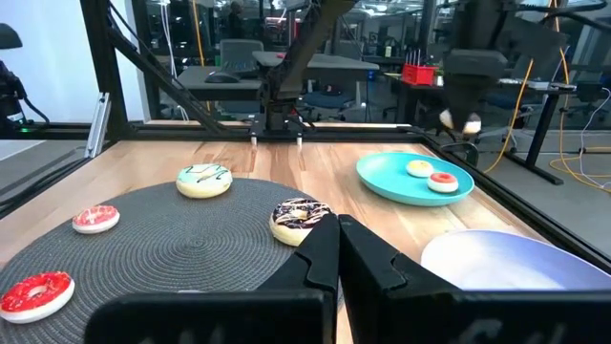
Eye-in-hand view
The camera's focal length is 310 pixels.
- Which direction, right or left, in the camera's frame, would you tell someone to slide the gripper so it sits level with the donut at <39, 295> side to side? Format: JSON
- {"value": "left"}
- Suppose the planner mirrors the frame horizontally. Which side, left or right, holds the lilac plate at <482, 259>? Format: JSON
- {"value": "left"}
